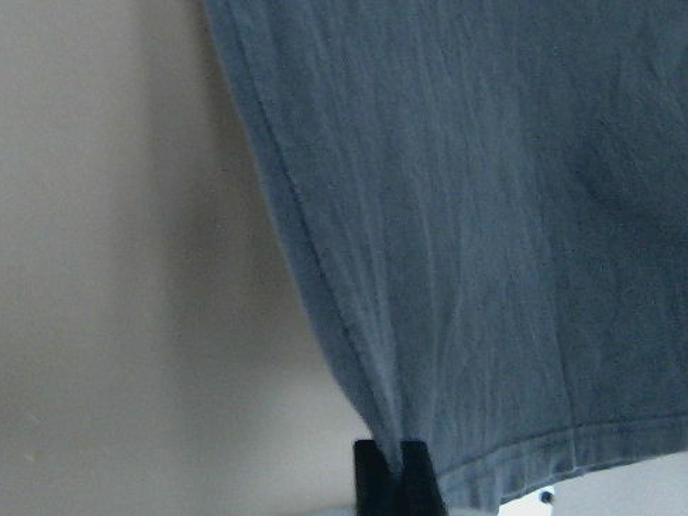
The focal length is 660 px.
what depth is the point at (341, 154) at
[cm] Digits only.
22.1
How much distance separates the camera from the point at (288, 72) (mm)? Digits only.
216
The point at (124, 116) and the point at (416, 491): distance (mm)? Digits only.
145
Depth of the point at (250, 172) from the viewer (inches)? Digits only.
8.8
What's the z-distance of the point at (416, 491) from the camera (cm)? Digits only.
12.7
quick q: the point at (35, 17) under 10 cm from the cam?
Nope
